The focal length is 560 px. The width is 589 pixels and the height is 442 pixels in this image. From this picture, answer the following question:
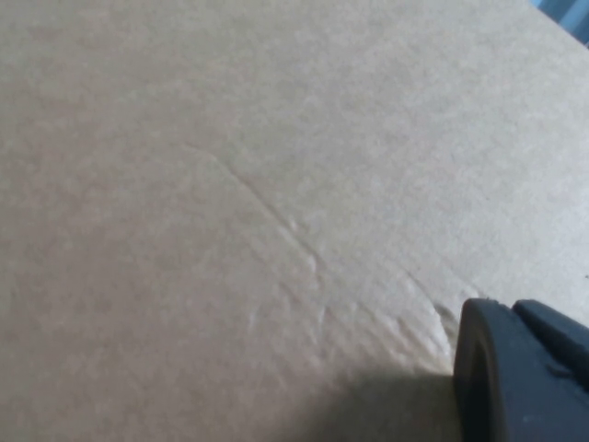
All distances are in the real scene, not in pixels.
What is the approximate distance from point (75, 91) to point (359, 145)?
97 millimetres

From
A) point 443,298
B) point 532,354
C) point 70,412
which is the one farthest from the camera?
point 443,298

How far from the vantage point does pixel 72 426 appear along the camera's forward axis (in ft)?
0.418

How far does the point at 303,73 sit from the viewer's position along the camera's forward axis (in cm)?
21.7

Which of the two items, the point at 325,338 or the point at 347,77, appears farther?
the point at 347,77

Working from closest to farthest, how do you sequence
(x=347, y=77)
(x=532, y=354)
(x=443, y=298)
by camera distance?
(x=532, y=354) → (x=443, y=298) → (x=347, y=77)

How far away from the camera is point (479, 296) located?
176 mm

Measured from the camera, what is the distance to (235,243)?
0.165 meters

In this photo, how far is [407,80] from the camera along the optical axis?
23.1 cm

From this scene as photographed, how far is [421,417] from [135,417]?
0.239 ft

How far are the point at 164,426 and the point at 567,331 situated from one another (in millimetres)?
90

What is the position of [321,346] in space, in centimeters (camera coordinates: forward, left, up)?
(15.3, -0.7, -3.3)

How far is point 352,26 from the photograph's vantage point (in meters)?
0.243

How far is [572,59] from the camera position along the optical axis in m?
0.275

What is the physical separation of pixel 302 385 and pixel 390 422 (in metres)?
0.025

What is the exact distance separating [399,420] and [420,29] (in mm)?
180

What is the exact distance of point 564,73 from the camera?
0.266 meters

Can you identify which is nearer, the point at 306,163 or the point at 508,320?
the point at 508,320

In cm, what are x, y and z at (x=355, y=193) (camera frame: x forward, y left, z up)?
(18.8, -2.0, 1.1)

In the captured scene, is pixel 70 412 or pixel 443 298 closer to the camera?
pixel 70 412

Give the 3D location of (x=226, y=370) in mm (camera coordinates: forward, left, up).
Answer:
(143, 18, -37)

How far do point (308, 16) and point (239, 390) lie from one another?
16.5 cm

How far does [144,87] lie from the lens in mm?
192
